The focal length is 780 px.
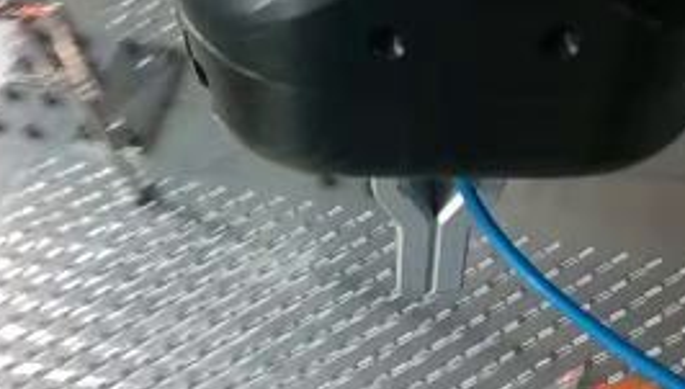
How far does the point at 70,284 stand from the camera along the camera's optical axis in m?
0.49

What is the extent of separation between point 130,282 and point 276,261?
0.09m

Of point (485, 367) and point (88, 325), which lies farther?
point (88, 325)

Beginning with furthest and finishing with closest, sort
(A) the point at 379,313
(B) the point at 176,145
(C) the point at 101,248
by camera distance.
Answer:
(B) the point at 176,145
(C) the point at 101,248
(A) the point at 379,313

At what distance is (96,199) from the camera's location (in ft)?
1.73

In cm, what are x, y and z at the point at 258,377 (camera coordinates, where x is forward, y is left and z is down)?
(44.8, 4.8, 10.5)

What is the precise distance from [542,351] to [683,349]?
8.0cm

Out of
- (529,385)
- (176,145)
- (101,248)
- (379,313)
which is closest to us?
(529,385)

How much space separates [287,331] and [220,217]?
95 mm

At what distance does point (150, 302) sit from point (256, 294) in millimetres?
64

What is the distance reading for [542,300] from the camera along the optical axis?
0.46 meters

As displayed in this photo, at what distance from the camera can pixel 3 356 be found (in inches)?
18.36

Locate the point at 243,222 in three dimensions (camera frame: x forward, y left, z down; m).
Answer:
(0.509, 0.064, 0.018)

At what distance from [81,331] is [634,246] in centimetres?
34.1

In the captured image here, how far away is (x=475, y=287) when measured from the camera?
47.1 cm

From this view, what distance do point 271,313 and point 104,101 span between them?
0.21m

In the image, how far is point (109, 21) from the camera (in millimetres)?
621

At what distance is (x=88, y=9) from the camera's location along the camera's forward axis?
2.066ft

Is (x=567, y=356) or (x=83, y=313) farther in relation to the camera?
(x=83, y=313)

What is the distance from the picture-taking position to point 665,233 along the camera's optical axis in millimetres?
483

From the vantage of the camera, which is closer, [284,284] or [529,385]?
[529,385]

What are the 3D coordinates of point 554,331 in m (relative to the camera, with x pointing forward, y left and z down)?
(0.452, -0.124, 0.080)

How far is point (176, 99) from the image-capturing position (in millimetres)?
572
